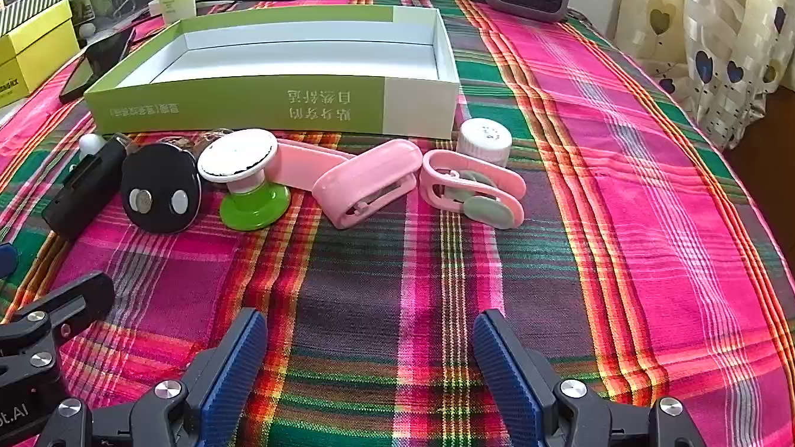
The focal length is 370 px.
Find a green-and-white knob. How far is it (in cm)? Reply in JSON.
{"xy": [248, 181], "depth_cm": 14.1}
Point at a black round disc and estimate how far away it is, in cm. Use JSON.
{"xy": [162, 190], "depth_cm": 14.5}
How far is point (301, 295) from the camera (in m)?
0.132
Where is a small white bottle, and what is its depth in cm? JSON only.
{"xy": [484, 140], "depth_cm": 16.6}
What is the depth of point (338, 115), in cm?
19.1
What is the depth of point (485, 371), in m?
0.102
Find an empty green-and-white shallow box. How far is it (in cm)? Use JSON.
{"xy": [275, 103], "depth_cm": 18.8}
